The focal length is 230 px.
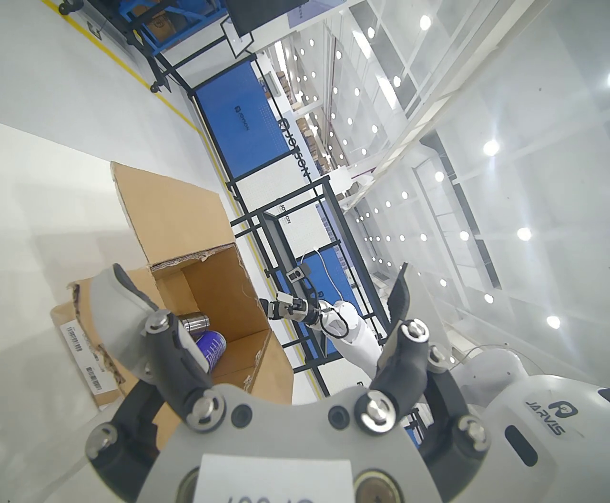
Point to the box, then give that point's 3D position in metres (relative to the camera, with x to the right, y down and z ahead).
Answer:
(200, 285), at (-0.215, 0.071, 0.537)

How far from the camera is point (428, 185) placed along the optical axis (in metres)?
4.962

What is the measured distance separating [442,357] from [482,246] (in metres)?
5.820

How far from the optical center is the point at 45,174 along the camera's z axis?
1.054 feet

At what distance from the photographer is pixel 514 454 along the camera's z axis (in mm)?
286

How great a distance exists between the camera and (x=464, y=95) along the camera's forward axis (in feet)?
12.054

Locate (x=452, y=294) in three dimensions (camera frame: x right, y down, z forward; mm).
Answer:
(3902, 934, 5416)

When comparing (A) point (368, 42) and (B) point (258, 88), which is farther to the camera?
(A) point (368, 42)

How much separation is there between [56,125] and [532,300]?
20.887 ft

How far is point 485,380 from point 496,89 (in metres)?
4.824

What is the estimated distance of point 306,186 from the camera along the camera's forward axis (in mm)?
1030

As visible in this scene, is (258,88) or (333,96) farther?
(333,96)

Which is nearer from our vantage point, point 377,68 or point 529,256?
point 529,256

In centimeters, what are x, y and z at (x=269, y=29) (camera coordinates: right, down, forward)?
(-27.5, -289.1, 274.6)

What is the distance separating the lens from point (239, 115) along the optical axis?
3.262m

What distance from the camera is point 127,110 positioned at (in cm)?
169.2

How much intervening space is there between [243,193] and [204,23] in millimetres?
2007

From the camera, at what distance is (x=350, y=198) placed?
5981 mm
